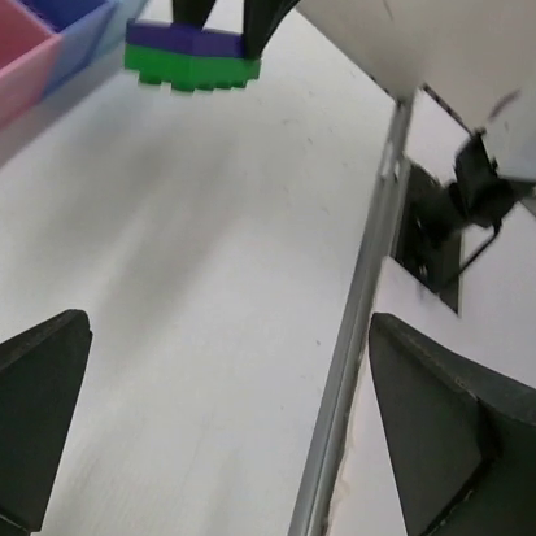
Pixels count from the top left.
To find the purple lego near (174, 38) in a copy of this photo rotated 180 degrees, should you look on the left or right?
right
Does hugging the left side of the frame give more or less clearance from the purple lego near (174, 38) than hugging the right side?
less
